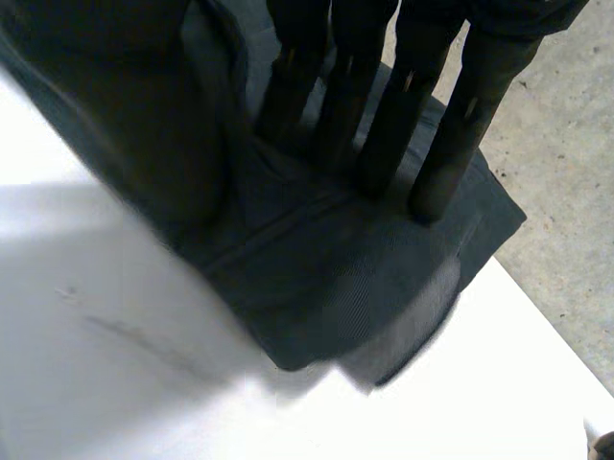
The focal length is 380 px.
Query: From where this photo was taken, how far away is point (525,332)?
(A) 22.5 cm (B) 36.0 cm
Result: B
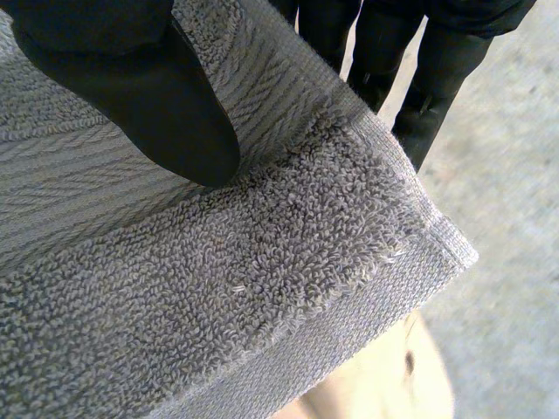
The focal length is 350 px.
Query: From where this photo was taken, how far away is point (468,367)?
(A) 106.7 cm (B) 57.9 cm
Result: B
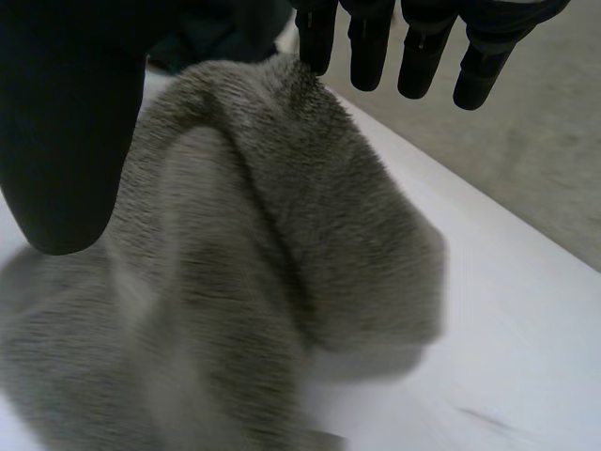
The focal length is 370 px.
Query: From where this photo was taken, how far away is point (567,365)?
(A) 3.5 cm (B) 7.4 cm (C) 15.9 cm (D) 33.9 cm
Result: D
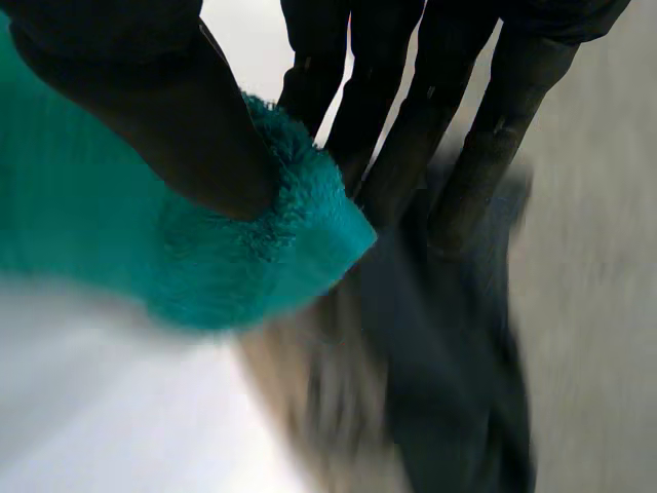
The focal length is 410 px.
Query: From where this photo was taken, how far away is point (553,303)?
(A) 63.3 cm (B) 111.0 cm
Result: A
